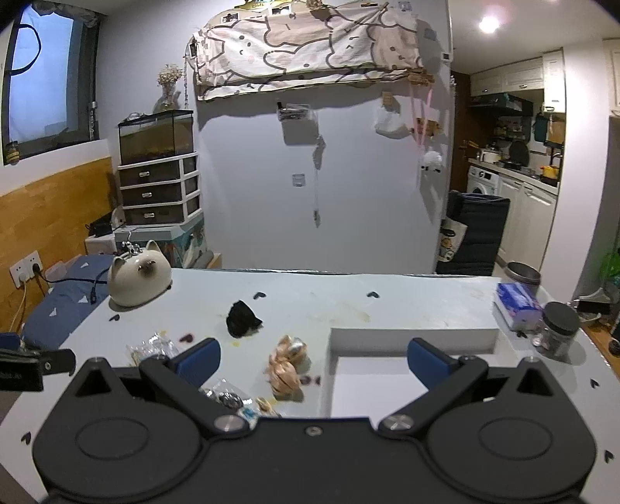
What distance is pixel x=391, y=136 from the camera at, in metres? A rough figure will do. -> It's 1.10 metres away.
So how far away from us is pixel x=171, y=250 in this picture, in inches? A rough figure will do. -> Approximately 42 inches.
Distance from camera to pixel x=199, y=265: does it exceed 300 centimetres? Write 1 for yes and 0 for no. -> 0
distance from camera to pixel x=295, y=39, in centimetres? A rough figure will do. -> The camera is 91 centimetres from pixel x=295, y=39.
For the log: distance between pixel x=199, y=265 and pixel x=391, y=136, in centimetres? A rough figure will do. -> Roughly 103 centimetres in a straight line.
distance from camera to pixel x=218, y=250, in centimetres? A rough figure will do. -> 141 centimetres or so.
